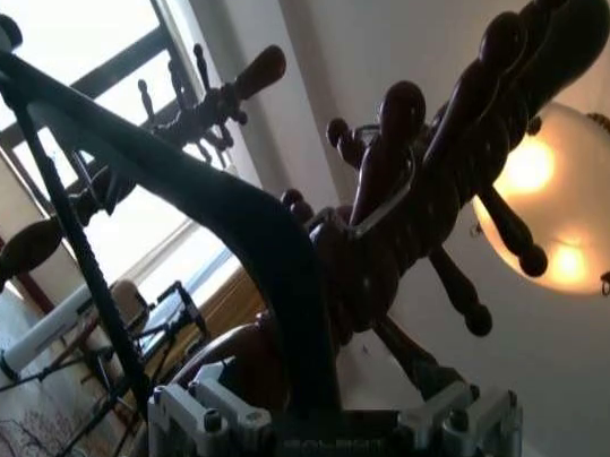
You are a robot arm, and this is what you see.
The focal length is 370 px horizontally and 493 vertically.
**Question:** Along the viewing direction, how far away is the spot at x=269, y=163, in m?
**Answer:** Looks like 3.674 m.

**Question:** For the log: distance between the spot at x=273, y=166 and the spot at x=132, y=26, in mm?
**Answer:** 1937 mm

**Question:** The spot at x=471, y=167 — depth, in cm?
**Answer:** Maybe 38.2 cm.

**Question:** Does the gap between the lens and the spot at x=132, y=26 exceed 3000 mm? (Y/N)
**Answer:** Y

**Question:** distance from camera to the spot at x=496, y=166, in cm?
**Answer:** About 38.5 cm from the camera.

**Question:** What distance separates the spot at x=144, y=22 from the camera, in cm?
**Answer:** Close to 403.6 cm.

